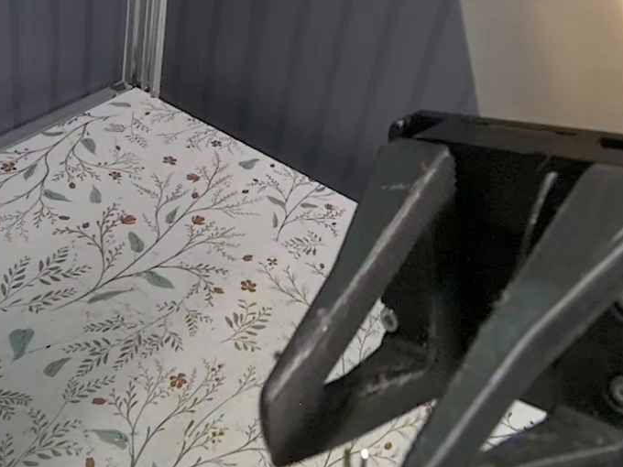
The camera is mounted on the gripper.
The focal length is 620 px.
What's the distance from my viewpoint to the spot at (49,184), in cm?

68.8 centimeters

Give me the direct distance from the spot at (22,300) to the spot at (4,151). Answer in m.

0.218 meters

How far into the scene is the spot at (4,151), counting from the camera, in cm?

70.8 centimeters

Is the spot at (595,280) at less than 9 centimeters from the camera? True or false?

False

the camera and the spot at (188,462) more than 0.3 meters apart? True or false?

True

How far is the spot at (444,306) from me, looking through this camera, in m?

0.170 meters

